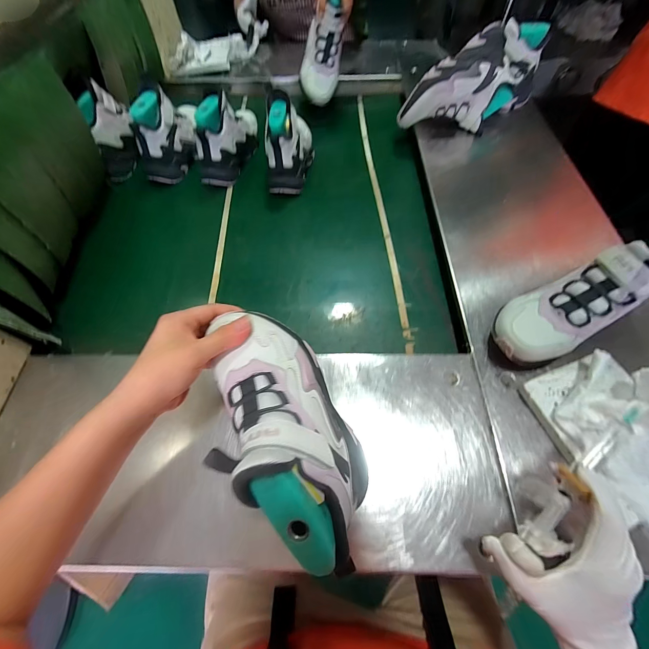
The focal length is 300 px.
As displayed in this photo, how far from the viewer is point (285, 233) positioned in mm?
567

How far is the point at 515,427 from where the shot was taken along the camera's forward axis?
0.367 m

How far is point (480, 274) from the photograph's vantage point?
48.2 cm

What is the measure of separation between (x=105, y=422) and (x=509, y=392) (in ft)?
1.430

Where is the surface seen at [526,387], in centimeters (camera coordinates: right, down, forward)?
(24.7, 7.7, 37.2)

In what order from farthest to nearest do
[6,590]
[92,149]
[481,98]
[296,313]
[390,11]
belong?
[390,11] > [481,98] > [92,149] > [296,313] > [6,590]

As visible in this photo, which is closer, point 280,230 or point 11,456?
point 11,456

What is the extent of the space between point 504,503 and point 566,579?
0.288 ft

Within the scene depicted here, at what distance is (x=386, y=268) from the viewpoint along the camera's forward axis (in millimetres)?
533

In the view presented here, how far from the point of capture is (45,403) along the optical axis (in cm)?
38.2

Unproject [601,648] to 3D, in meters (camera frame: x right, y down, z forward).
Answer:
(0.220, 0.257, 0.243)

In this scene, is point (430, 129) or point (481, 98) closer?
point (481, 98)

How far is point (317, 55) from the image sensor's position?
2.248 ft

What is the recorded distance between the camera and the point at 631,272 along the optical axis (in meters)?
0.321

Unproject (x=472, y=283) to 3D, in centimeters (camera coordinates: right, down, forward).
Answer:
(22.8, -6.3, 47.1)

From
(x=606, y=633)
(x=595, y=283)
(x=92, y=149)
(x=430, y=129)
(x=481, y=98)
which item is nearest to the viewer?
(x=606, y=633)

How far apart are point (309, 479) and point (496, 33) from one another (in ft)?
2.660

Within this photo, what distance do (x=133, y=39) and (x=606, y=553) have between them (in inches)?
43.23

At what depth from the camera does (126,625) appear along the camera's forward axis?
82.1 centimetres

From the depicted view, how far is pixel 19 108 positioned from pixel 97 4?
1.060ft

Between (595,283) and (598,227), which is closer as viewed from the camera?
(595,283)

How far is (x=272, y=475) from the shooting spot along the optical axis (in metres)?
0.209

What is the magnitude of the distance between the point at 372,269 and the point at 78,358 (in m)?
0.468
